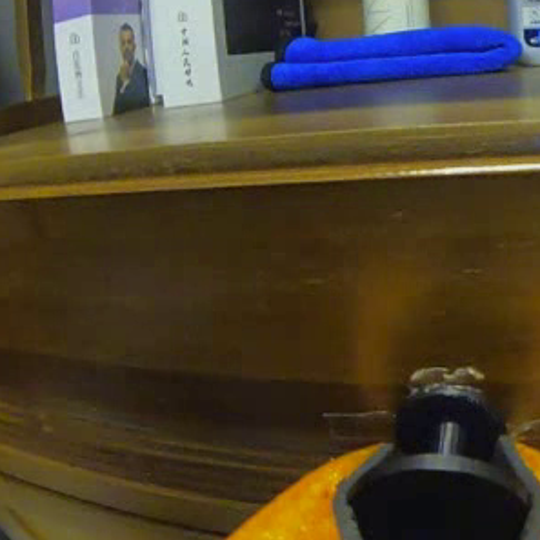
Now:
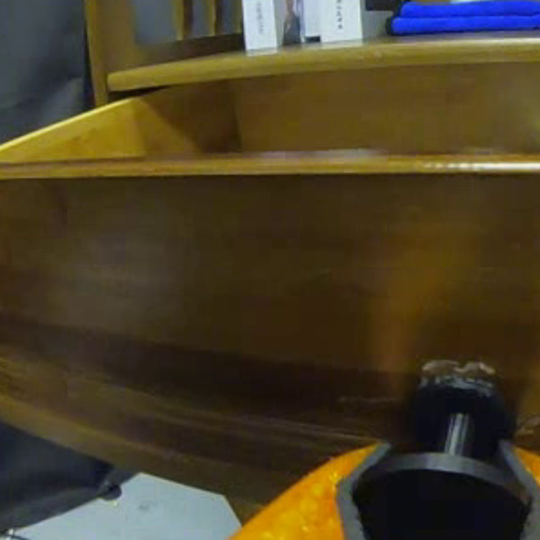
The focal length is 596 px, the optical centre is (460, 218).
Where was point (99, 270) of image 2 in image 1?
moved
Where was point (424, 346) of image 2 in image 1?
moved
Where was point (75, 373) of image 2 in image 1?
moved
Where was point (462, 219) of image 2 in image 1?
moved
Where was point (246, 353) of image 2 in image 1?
moved
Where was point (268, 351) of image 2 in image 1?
moved
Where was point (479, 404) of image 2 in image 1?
moved
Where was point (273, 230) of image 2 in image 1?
moved
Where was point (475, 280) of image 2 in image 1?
moved
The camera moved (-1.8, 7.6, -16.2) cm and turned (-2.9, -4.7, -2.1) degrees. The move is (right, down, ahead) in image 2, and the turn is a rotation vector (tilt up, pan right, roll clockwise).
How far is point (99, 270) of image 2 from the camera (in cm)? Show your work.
Match in image 1: it moved, so can't triangulate
Depth by eye ≈ 14.3 cm
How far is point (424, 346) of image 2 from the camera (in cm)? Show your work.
Match in image 1: it moved, so can't triangulate
Depth by eye ≈ 13.8 cm
